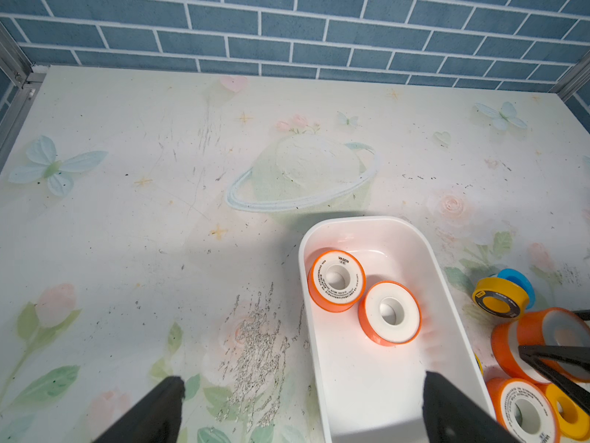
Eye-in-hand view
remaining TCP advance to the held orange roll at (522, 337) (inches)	6
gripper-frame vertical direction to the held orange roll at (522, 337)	down
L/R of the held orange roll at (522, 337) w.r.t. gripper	right
